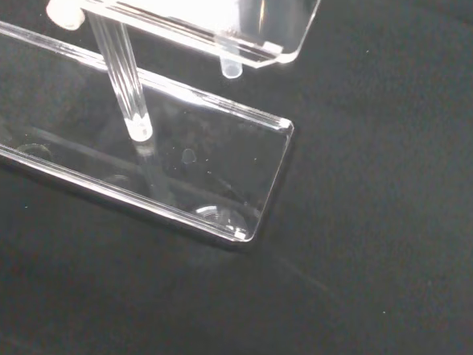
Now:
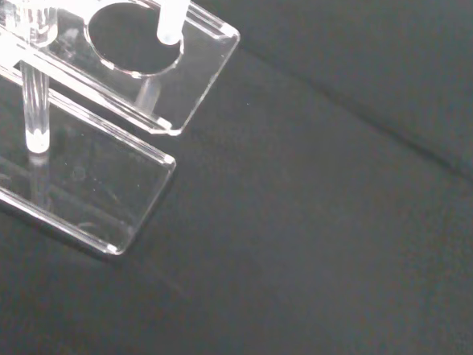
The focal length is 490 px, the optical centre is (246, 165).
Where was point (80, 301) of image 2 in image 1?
[216, 300]
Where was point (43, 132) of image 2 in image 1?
[142, 116]
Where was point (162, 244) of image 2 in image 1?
[297, 222]
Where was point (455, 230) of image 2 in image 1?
out of view
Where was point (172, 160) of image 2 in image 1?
[289, 123]
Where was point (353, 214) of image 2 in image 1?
out of view
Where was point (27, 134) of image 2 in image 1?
[127, 122]
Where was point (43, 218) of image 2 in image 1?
[161, 212]
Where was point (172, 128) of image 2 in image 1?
[284, 52]
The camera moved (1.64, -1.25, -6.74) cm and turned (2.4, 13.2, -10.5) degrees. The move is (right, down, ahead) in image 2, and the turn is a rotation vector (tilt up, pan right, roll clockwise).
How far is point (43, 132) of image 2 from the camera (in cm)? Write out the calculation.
In image 1: (142, 116)
Lens distortion: small
Without the rotation = (142, 116) rotated by (-2.4, -13.2, 10.5) degrees = (27, 103)
Disparity in y = 103 − 132 = -29 px
Pixels from centre = 103 − 165 = -62 px
Depth = (focal length × move down − pixels from centre × move ahead) / disparity = (490 × (-1.25) − (-62) × (-6.74)) / (-29) = (-612.5 − 417.88) / (-29) = -1030.38 / (-29) = 35.5 cm
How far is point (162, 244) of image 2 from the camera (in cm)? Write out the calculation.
In image 1: (297, 222)
Lens distortion: small
Without the rotation = (297, 222) rotated by (-2.4, -13.2, 10.5) degrees = (171, 241)
Disparity in x = 171 − 162 = 9 px, too small to triangulate
Estimated depth ≈ 39.2 cm
